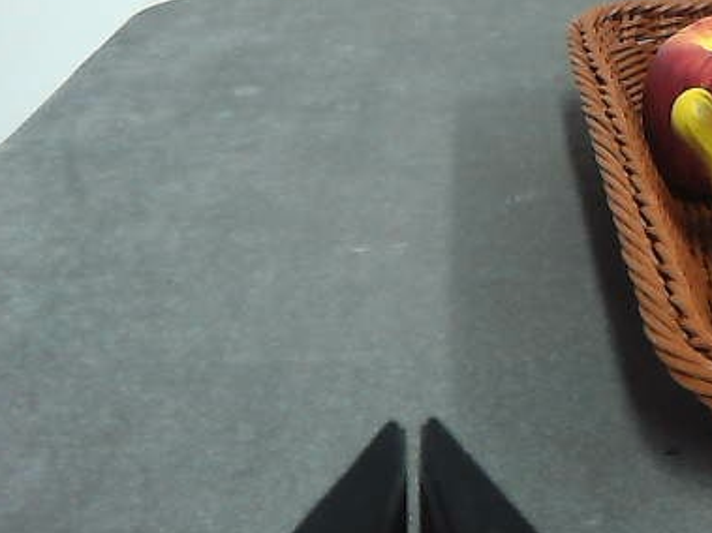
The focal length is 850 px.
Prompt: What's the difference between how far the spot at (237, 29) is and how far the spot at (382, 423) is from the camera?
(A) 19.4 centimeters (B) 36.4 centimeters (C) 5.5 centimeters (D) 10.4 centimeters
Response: (B) 36.4 centimeters

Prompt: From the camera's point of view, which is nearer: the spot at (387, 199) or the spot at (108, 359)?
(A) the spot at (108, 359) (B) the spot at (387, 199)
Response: (A) the spot at (108, 359)

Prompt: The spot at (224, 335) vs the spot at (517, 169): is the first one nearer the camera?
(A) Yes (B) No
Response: (A) Yes

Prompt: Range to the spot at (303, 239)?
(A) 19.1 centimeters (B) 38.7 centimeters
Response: (B) 38.7 centimeters

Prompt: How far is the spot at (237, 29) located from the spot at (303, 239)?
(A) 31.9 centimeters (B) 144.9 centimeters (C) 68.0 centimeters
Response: (A) 31.9 centimeters

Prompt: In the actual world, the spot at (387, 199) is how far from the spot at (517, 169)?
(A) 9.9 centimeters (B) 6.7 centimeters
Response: (B) 6.7 centimeters

